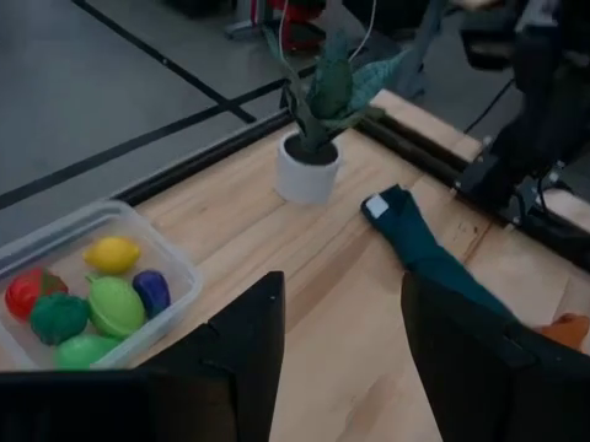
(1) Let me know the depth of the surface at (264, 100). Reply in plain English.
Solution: Depth: 2.46 m.
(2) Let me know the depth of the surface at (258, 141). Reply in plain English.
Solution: Depth: 0.71 m.
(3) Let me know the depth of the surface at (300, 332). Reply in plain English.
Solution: Depth: 0.47 m.
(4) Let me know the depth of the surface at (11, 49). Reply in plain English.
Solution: Depth: 2.34 m.
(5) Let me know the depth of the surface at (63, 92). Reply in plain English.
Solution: Depth: 2.15 m.
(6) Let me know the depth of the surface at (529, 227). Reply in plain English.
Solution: Depth: 0.65 m.
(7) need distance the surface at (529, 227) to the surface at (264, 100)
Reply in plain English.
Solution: 2.05 m
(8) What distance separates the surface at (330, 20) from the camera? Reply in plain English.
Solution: 3.22 m from the camera.
